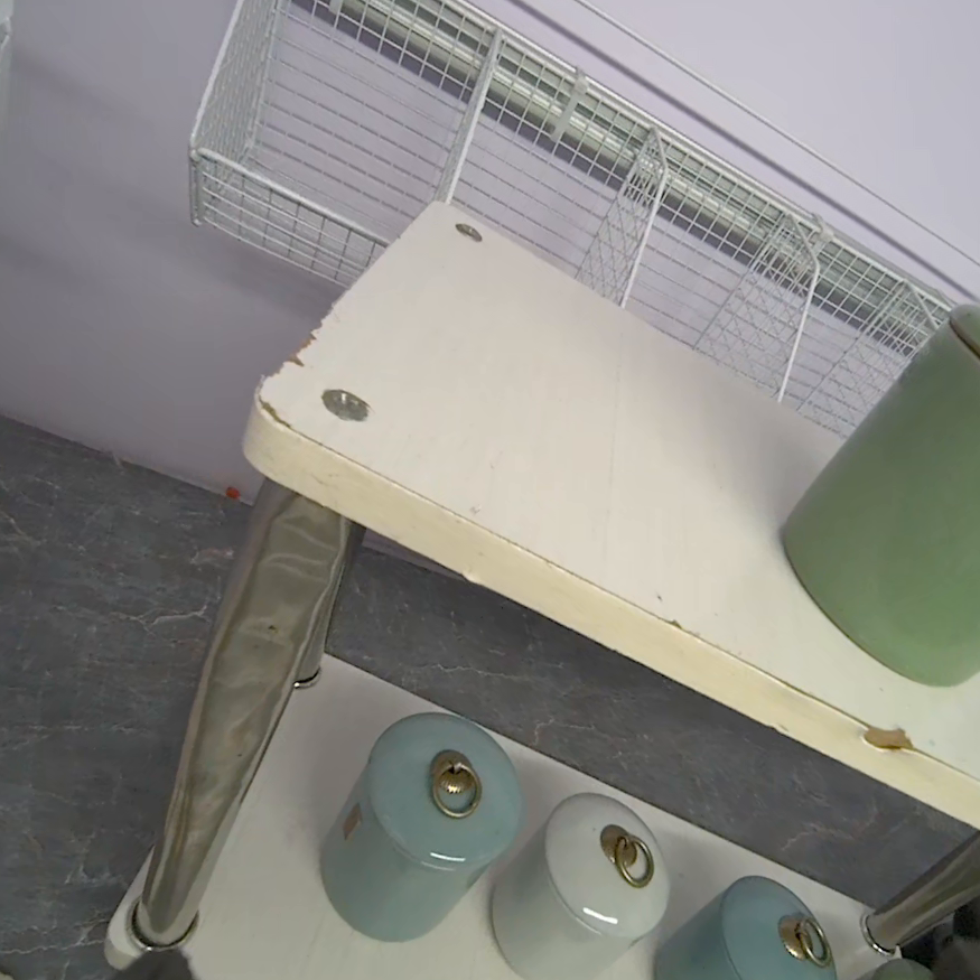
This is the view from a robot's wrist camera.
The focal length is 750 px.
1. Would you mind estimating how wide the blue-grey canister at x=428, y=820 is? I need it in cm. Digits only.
7.2
